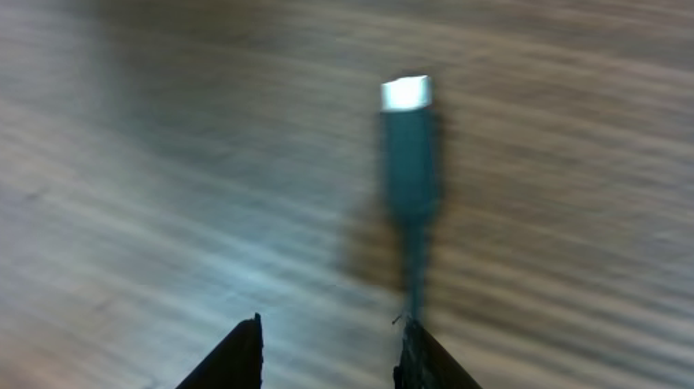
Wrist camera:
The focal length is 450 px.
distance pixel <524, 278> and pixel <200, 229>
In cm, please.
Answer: approx 8.5 cm
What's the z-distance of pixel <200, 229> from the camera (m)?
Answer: Close to 0.126 m.
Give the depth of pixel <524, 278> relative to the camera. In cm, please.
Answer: Roughly 10.3 cm from the viewpoint.
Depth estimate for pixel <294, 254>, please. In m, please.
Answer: Estimated at 0.118 m.
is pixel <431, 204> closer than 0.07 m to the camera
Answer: No.
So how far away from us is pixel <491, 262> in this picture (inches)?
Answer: About 4.1 in from the camera.
